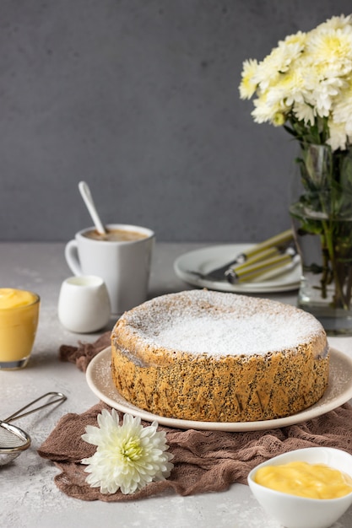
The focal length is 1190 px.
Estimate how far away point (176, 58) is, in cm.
171.7
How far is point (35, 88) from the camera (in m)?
1.732
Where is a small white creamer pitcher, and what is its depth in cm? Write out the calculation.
Position in the image: (83, 304)
Opposite edges: (83, 275), (83, 332)
Size in the image = 332 - 275 = 57 px
Actual size ≈ 6.6 cm
Distance = focal length × actual size / size in the image = 1190 × 6.6 / 57 = 137.8 cm
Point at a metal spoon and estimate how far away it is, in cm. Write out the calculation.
Position in the image: (91, 207)
Opposite edges: (80, 181), (102, 234)
Size in the image = √((102 - 80)² + (234 - 181)²) = 57 px
Actual size ≈ 7.1 cm
Distance = focal length × actual size / size in the image = 1190 × 7.1 / 57 = 148.2 cm
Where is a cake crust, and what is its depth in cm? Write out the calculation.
Position in the image: (219, 358)
Opposite edges: (111, 352), (327, 363)
Size in the image = √((327 - 111)² + (363 - 352)²) = 216 px
Actual size ≈ 20.8 cm
Distance = focal length × actual size / size in the image = 1190 × 20.8 / 216 = 114.6 cm
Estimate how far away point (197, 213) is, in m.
1.805
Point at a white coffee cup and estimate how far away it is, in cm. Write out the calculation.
Position in the image: (115, 263)
Opposite edges: (75, 237), (147, 285)
Size in the image = √((147 - 75)² + (285 - 237)²) = 87 px
Actual size ≈ 10.5 cm
Distance = focal length × actual size / size in the image = 1190 × 10.5 / 87 = 143.6 cm
